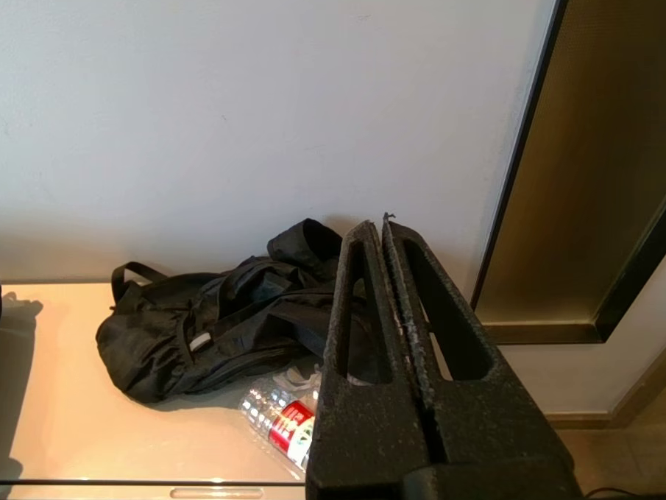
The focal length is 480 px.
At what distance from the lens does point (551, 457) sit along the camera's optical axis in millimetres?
67

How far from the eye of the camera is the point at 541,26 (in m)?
0.518

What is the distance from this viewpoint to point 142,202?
71.2 cm

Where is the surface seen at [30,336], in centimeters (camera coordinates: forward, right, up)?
(77.0, -50.3, -14.4)

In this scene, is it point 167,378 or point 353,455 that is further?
point 167,378

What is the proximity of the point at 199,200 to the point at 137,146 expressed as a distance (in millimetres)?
116

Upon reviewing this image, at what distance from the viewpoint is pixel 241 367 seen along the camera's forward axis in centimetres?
58.8

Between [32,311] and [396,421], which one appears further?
[32,311]

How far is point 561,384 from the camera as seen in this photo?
3.887 ft

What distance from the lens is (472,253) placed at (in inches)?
31.21

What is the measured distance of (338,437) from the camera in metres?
0.073

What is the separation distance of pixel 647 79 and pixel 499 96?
176mm

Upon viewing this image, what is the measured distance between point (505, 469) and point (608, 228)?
0.835 metres

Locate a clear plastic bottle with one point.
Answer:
[277,417]

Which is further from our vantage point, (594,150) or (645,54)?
(594,150)

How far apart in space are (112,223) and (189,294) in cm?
16.7

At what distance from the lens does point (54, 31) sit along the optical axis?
52.4 cm

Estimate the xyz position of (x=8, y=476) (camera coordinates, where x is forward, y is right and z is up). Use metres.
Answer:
(0.612, -0.433, -0.302)
